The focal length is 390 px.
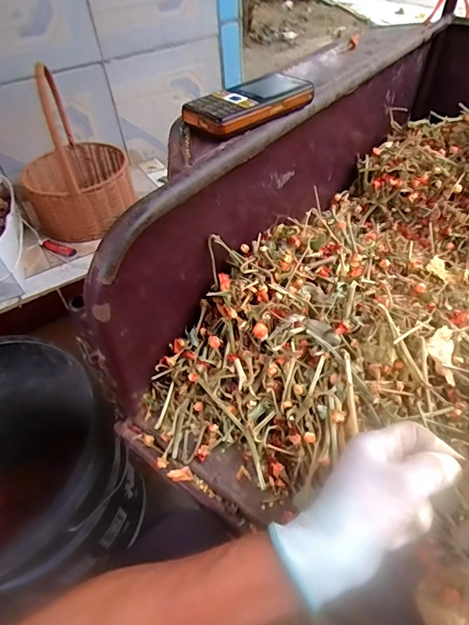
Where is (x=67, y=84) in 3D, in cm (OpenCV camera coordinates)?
(-35.1, -47.9, 83.0)

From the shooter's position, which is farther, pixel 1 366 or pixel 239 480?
pixel 1 366

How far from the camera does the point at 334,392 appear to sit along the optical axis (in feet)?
1.230

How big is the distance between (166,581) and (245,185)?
13.92 inches

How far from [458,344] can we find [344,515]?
0.810 feet

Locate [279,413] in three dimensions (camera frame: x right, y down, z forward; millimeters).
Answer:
(45, 101, 395)

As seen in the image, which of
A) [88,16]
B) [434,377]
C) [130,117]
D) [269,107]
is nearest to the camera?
[269,107]

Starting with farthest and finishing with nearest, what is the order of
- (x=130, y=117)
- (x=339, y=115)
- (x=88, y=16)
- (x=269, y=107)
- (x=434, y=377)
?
(x=130, y=117) → (x=88, y=16) → (x=339, y=115) → (x=434, y=377) → (x=269, y=107)

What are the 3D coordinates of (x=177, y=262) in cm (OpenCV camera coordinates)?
(-5.5, -4.8, 38.0)

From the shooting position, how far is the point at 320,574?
24.3 centimetres

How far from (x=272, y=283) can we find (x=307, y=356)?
88 mm

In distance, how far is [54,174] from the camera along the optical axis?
2.969ft

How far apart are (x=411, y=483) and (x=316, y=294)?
24.4cm

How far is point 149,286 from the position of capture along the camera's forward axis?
1.188 ft

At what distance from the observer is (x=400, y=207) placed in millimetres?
612

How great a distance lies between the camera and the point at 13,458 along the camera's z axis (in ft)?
2.335

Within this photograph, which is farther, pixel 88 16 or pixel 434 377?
pixel 88 16

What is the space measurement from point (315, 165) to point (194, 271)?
252mm

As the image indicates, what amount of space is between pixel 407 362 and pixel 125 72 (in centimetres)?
88.2

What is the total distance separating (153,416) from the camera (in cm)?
42.2

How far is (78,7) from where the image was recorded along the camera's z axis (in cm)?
78.9

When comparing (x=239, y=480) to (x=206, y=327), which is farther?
(x=206, y=327)

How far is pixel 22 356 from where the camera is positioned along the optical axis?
0.606 m
